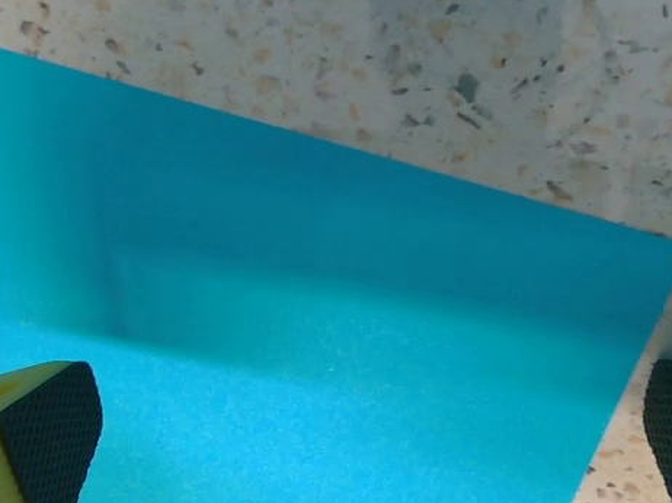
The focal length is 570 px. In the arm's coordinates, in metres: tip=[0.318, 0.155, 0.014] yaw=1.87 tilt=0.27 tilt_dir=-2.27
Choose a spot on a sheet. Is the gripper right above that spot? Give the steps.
Sheet: pixel (332, 304)
Where the gripper would land: (376, 367)
Offset right in the picture ≈ -0.008 m
Offset up in the picture ≈ 0.012 m
Picture right, in the arm's axes = (cos(yaw), sin(yaw)) = (cos(1.87), sin(1.87)) = (-0.295, 0.956)
Picture up, in the arm's axes = (-sin(yaw), cos(yaw)) = (-0.956, -0.295)
Move = offset right × picture right + offset up × picture up = -0.008 × (-0.295, 0.956) + 0.012 × (-0.956, -0.295) = (-0.009, -0.011) m
Target = tip + move = (0.318, 0.155) + (-0.009, -0.011) = (0.309, 0.144) m
Distance to move = √((-0.009)² + (-0.011)²) = 0.014 m
Lined up (within 0.02 m)? 0.014 < 0.02, so yes
